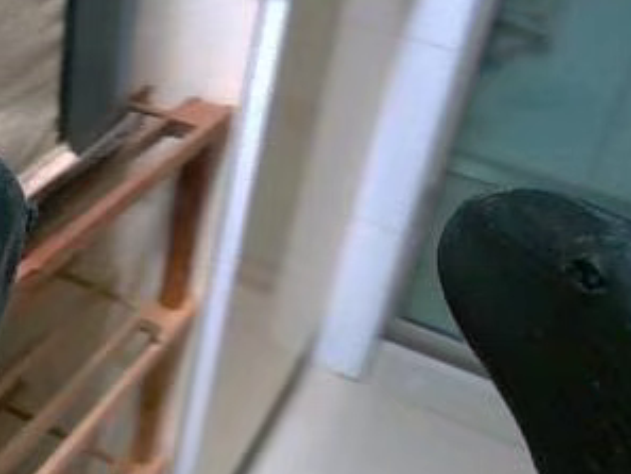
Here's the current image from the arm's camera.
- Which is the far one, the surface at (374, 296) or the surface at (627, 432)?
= surface at (374, 296)
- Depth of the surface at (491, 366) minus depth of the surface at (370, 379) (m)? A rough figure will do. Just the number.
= -1.10
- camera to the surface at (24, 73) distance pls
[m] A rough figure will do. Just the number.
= 0.36
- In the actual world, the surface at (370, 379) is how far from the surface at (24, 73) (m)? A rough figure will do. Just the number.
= 0.90
